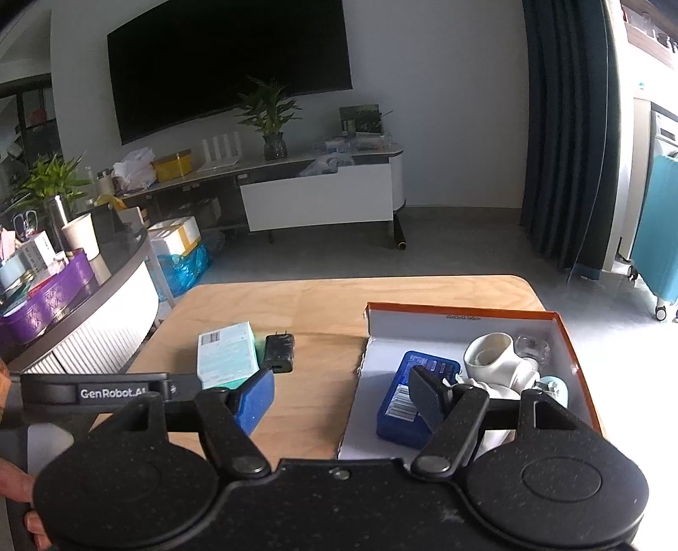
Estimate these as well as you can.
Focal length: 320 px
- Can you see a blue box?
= yep
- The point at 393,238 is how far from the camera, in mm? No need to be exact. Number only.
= 1416
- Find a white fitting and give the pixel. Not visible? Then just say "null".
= 494,358
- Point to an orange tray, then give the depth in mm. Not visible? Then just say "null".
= 563,336, 274 millimetres
